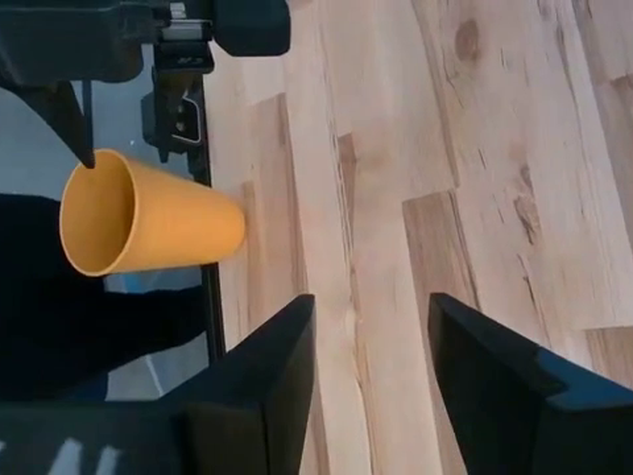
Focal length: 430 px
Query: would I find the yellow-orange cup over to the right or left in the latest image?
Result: left
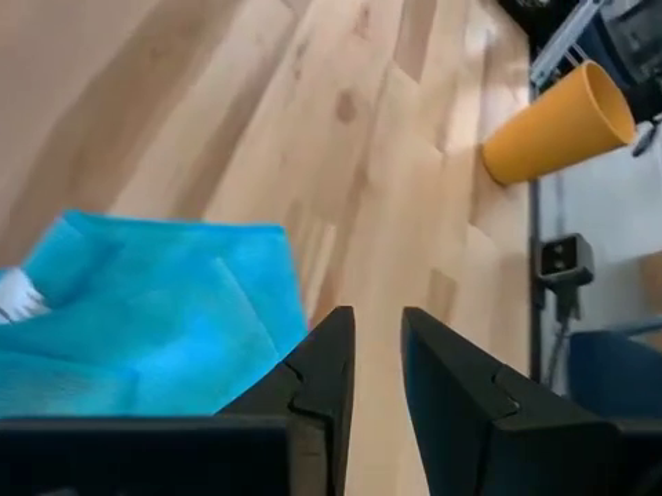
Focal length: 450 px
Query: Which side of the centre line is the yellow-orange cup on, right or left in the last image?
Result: right
